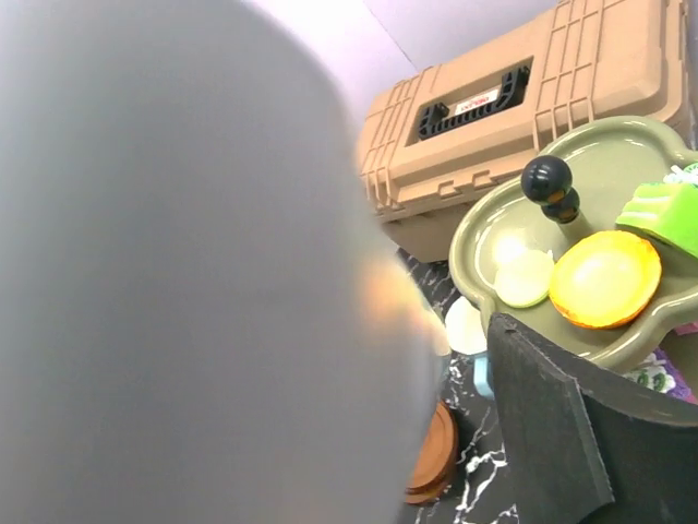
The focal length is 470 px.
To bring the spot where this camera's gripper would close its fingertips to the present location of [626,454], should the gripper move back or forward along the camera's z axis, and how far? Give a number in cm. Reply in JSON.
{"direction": "back", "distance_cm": 8.7}

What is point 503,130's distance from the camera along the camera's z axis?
0.48 metres

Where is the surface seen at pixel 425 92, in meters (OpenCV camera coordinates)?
(0.106, -0.233, 0.644)

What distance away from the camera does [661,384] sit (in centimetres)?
29.6

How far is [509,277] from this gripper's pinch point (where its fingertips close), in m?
0.21

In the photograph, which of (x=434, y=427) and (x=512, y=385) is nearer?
(x=512, y=385)

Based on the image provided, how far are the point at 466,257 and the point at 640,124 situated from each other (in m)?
0.15

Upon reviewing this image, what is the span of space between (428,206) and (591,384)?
52.6 centimetres

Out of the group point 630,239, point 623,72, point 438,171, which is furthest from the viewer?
point 438,171

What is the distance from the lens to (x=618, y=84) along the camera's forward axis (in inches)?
15.81

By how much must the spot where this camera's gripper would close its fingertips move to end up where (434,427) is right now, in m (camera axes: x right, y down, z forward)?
(0.100, 0.182, 0.418)

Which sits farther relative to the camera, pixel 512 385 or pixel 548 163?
pixel 548 163

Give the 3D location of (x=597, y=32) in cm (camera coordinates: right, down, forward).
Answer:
(25.2, -23.4, 46.0)

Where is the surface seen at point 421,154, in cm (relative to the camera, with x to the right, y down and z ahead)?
(8.9, -13.0, 56.9)

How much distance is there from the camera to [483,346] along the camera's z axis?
486 millimetres

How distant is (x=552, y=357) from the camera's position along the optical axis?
0.321 ft

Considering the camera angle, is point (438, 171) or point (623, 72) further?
point (438, 171)

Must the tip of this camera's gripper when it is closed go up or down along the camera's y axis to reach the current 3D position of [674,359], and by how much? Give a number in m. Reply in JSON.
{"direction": "down", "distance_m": 0.053}

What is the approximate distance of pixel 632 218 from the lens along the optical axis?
267mm

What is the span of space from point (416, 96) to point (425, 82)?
0.03 meters

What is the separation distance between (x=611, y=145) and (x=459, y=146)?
0.21 meters

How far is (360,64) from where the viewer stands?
2.706ft

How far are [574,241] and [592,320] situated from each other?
70 mm

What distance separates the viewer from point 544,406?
9.4cm

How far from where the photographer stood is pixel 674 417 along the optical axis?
6.1 cm

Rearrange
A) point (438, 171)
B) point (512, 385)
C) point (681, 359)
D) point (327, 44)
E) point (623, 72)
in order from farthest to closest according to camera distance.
point (327, 44) → point (438, 171) → point (623, 72) → point (681, 359) → point (512, 385)

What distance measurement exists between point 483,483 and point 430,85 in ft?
1.68
